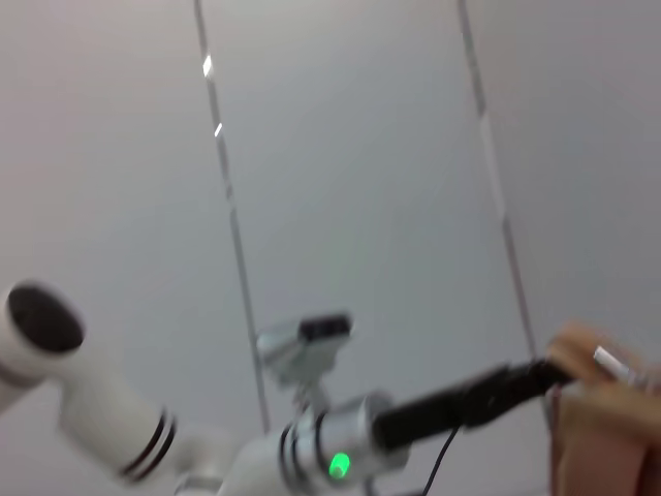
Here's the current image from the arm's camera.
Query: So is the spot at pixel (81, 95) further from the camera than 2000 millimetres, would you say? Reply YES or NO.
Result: NO
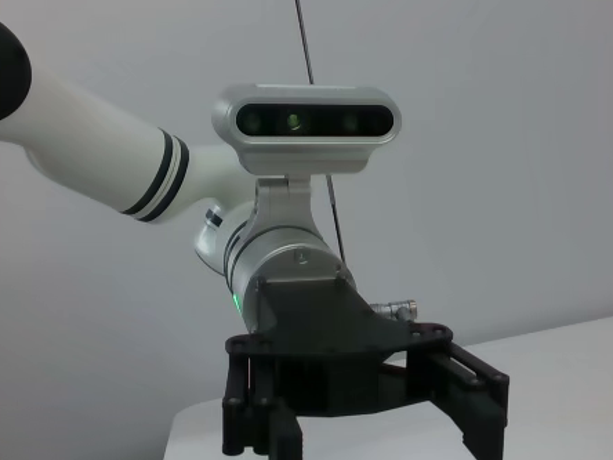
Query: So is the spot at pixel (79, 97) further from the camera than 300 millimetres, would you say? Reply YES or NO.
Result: YES
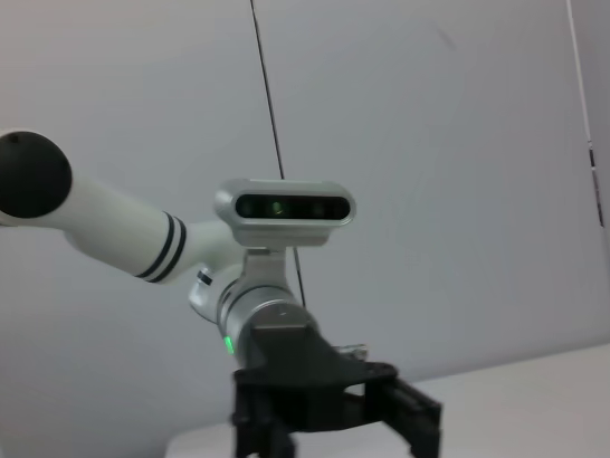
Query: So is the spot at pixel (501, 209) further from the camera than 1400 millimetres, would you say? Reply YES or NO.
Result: NO
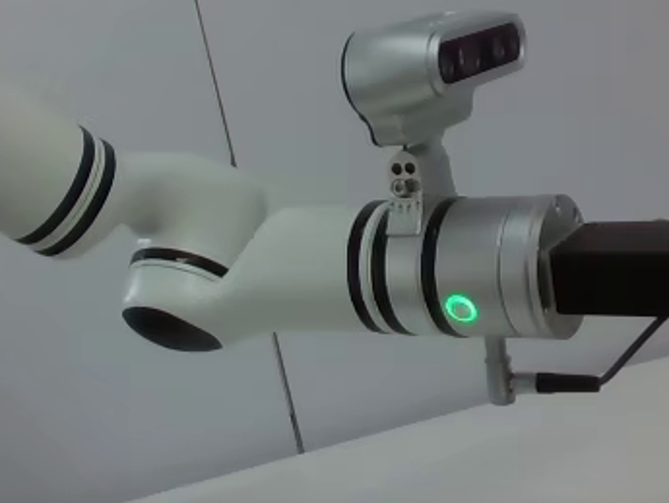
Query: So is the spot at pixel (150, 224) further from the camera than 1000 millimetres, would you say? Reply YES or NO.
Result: NO
